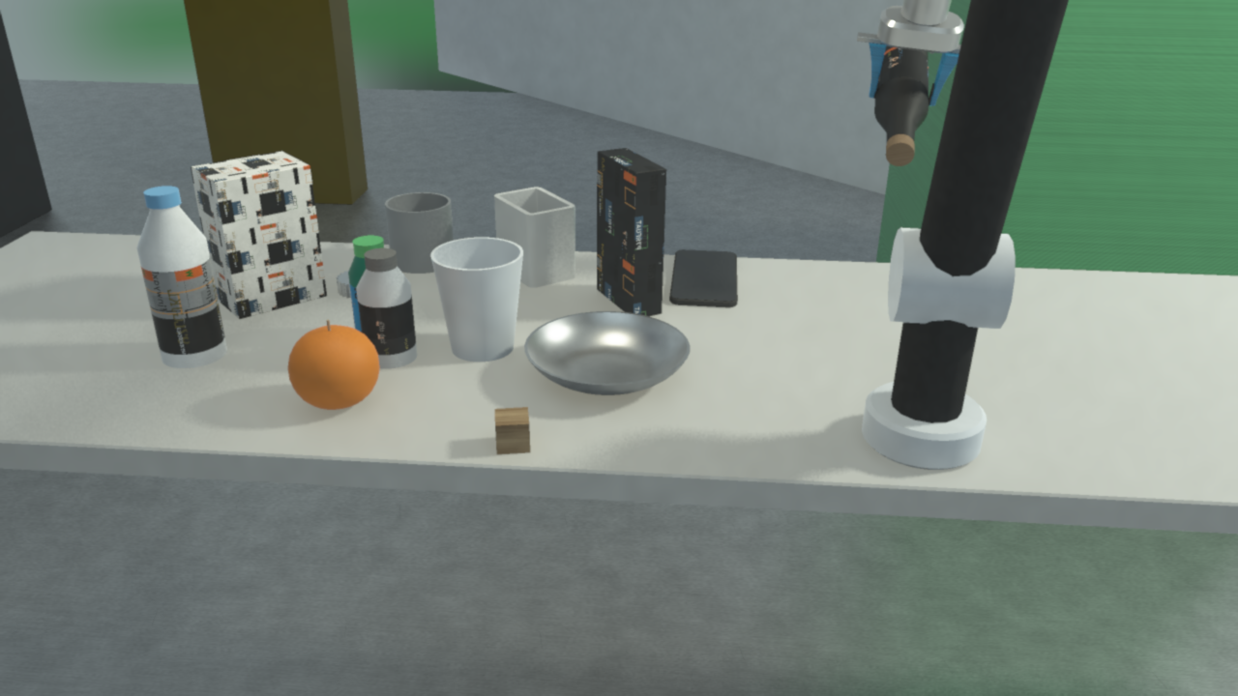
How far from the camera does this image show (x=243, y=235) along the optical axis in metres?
1.027

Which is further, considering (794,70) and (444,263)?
(794,70)

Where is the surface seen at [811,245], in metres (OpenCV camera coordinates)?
(0.649, -0.346, 3.268)

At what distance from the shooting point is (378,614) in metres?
1.646

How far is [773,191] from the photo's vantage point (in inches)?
149.38

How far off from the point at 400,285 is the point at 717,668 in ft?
2.986

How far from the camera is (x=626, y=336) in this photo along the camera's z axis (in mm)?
999

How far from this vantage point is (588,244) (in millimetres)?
3253

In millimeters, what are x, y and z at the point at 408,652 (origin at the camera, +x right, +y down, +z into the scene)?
(-339, 491, 1568)

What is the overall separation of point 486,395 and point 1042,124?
4.100ft

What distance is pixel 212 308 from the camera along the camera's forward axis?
0.952 metres

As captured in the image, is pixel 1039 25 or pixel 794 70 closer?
pixel 1039 25

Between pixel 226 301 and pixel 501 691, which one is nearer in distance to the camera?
pixel 226 301

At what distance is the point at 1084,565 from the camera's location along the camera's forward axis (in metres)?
1.783

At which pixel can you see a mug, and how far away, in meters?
(418, 228), 1.155 meters

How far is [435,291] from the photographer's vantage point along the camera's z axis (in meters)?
1.133

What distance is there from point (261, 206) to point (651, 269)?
41.9cm

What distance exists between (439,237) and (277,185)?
0.207m
